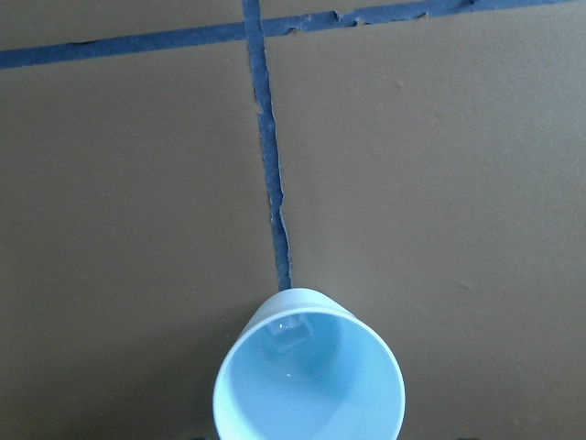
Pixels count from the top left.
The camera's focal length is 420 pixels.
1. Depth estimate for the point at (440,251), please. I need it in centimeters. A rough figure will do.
25
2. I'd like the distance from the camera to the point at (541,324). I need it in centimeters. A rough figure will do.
26
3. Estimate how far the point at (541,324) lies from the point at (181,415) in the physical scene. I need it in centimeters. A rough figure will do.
22
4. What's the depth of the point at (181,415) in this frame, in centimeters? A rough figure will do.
25
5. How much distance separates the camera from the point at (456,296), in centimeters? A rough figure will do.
26
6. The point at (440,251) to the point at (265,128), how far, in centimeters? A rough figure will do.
13
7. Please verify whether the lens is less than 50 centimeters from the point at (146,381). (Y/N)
Y
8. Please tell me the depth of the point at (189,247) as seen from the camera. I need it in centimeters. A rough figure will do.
25
